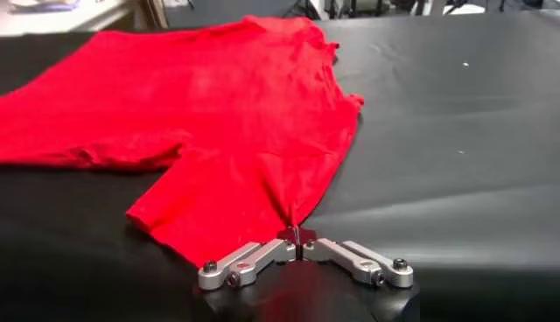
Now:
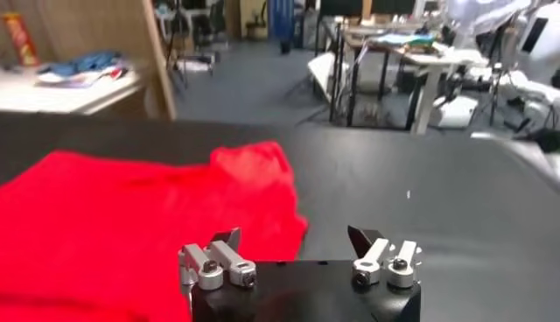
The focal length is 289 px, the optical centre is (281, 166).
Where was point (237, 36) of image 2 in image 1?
out of view
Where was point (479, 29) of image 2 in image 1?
out of view
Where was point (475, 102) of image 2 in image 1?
[483, 8]
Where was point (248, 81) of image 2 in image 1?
[236, 9]
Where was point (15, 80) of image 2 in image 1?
out of view
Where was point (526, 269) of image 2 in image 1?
out of view
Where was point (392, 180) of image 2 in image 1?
[440, 55]
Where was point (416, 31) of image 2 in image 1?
out of view
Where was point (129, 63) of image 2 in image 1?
out of view
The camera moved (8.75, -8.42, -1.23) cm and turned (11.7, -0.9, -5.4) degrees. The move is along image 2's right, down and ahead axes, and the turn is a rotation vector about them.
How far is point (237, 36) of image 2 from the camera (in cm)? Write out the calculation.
In image 1: out of view, so can't triangulate
Estimated depth ≈ 713.0 cm
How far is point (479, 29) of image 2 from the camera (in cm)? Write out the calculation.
In image 1: out of view, so can't triangulate
Estimated depth ≈ 128.6 cm
